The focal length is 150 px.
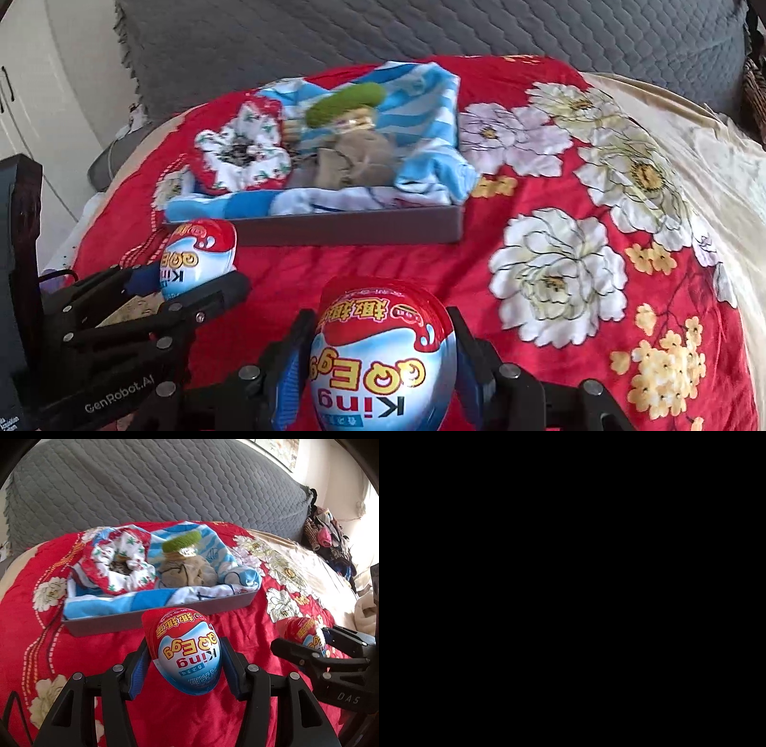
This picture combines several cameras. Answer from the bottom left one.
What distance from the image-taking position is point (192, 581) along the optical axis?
0.699 ft

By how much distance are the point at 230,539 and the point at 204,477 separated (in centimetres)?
36.8

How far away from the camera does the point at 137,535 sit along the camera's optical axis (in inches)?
7.64

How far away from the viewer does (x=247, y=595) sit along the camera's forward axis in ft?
0.720

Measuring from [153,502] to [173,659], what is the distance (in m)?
0.607

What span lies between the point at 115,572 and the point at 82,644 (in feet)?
0.382

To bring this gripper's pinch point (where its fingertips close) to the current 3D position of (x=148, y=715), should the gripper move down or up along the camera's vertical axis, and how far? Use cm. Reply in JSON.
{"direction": "down", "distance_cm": 9.0}

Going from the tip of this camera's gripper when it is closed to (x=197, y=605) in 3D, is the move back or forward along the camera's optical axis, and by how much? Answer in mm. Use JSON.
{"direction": "forward", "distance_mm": 67}

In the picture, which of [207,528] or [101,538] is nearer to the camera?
[101,538]

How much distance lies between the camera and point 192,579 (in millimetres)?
215

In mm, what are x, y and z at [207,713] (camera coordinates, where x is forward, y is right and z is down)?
(124, 22, 123)

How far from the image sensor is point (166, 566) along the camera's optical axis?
249mm

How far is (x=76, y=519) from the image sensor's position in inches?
15.11

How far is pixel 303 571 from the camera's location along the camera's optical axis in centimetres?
46.6

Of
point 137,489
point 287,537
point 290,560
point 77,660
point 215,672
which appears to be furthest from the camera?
point 287,537

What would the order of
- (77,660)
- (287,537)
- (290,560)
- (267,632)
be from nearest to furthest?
(77,660) < (267,632) < (290,560) < (287,537)

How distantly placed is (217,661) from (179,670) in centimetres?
2.6

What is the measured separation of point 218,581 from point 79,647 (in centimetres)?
24.5

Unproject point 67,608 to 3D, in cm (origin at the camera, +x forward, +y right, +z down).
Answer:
(14.1, -15.4, 0.9)

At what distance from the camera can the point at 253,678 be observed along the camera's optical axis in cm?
6.7

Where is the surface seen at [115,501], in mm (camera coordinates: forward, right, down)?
(419, -279, -389)

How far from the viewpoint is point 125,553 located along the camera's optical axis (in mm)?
196

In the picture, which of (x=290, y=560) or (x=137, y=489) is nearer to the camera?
(x=137, y=489)

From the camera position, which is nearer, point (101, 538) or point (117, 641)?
point (117, 641)

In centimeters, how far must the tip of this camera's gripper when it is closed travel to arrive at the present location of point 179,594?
7.2

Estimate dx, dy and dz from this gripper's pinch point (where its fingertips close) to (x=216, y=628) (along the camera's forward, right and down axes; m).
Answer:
(0.078, 0.043, 0.004)
